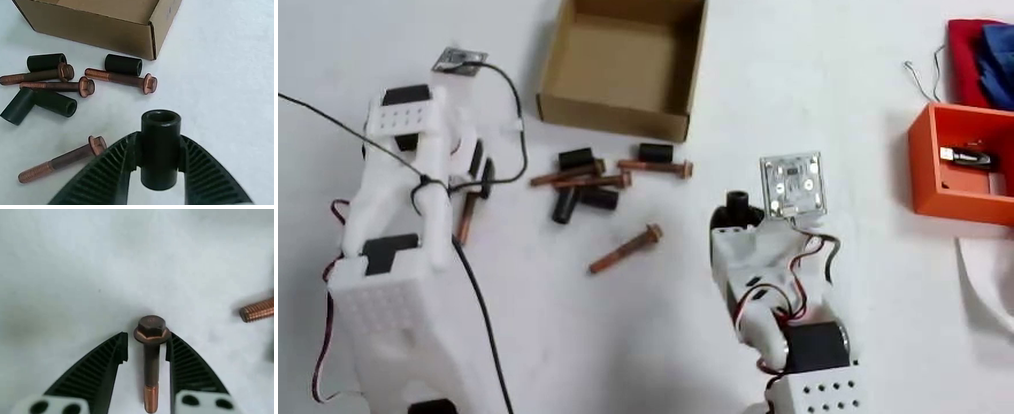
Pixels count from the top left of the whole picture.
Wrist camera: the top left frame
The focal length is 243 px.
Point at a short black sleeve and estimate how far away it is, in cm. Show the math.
Position in the image: (161, 156)
Endpoints: (160, 190), (162, 110)
Size in the image = √((162 - 160)² + (190 - 110)²) = 80 px
Real size ≈ 4.6 cm
Depth = focal length × real size / size in the image = 243 × 4.6 / 80 = 14.0 cm
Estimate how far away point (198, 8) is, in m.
0.291
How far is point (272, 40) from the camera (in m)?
0.265
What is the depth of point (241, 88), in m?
0.241
